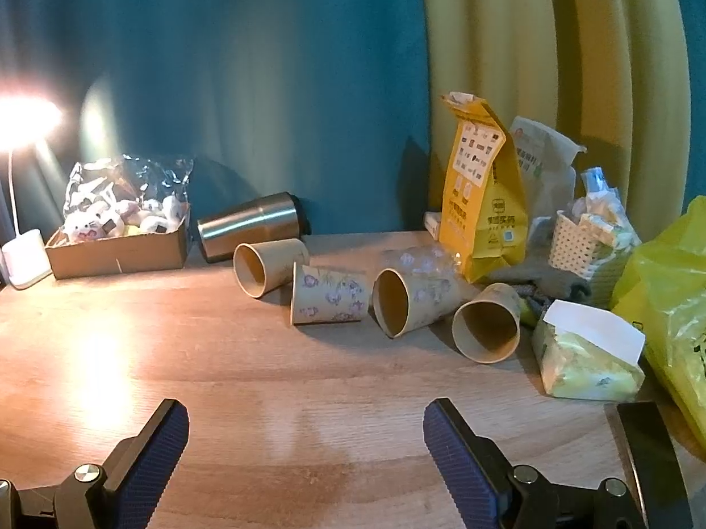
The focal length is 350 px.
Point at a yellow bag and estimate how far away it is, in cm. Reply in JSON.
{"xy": [485, 217], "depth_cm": 41.7}
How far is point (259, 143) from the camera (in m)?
0.55
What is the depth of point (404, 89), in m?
0.50
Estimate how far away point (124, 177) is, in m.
0.51
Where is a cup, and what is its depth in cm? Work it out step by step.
Pixel: (274, 259)
Endpoints: (269, 242), (273, 288)
Apparent size = √((273 − 269)² + (288 − 242)²) = 46 px
Real size ≈ 6.0 cm
Distance = focal length × real size ÷ apparent size = 350 × 6.0 ÷ 46 = 45.7 cm
